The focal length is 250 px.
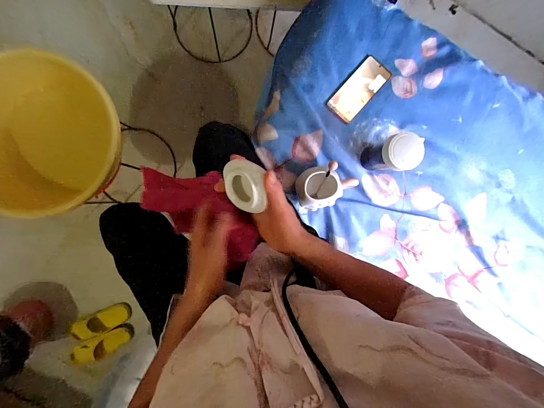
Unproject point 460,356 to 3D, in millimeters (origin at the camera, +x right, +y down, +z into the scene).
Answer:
(145, 118, 194)

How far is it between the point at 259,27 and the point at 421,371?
4.220 ft

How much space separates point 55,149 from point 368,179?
0.862 meters

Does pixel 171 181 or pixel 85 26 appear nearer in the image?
pixel 171 181

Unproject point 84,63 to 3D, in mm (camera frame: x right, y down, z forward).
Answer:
(-784, -588, 1059)

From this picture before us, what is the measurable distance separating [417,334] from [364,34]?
0.635 m

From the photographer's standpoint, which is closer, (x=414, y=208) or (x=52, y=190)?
(x=414, y=208)

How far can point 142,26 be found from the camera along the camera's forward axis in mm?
1035

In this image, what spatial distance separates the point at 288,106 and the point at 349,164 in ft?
0.651

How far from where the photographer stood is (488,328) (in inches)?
25.23

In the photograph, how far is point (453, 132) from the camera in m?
0.611

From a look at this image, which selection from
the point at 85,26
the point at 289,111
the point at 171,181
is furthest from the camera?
the point at 85,26

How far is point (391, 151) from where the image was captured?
48.0 cm

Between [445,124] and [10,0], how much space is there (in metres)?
1.629

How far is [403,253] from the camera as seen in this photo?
62.1 cm

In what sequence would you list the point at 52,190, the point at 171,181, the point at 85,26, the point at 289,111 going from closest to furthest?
the point at 171,181 → the point at 289,111 → the point at 52,190 → the point at 85,26

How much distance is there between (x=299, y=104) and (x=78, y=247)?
119.9cm

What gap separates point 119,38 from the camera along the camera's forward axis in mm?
1055

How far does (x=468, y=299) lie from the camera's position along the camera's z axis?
2.065 feet

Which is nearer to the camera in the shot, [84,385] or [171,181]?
[171,181]

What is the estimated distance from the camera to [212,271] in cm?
35.4

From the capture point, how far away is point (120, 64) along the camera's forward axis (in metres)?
1.073

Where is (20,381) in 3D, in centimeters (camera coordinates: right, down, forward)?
(-96.3, 68.0, 96.7)
